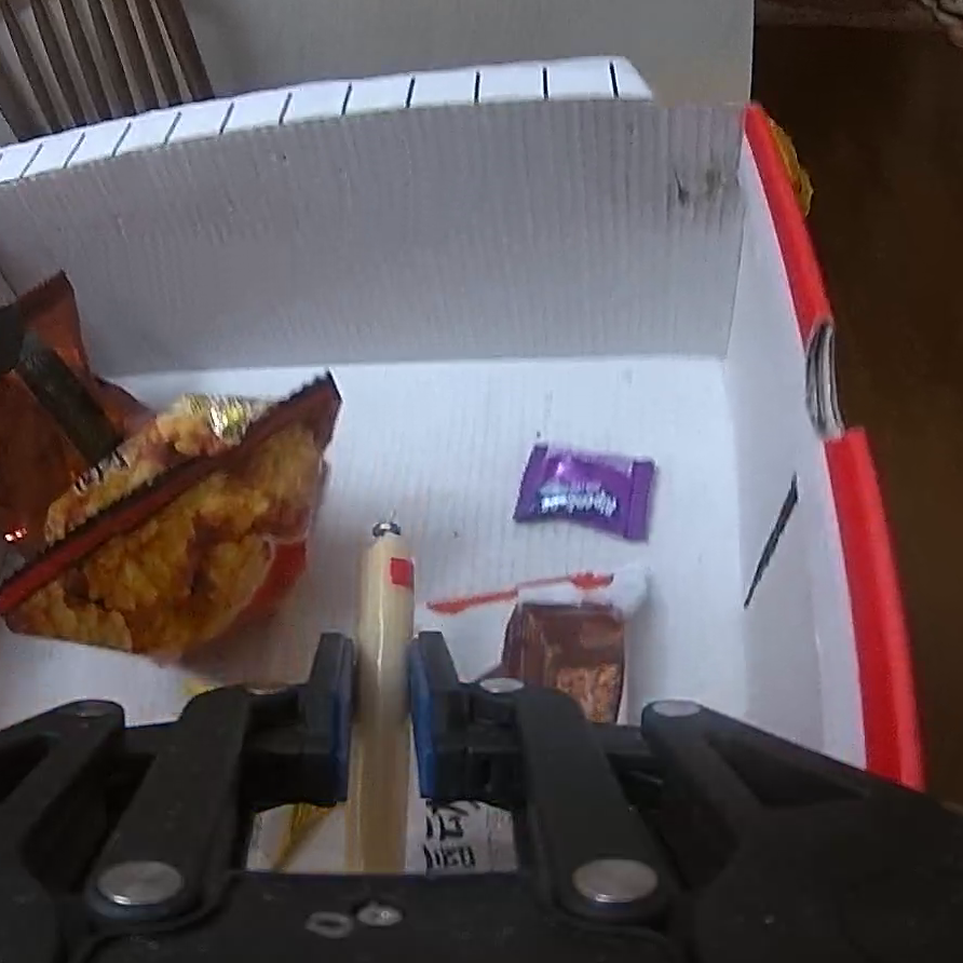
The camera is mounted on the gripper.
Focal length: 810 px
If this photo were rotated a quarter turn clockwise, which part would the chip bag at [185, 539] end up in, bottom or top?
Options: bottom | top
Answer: top
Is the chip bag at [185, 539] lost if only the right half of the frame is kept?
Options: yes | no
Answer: yes
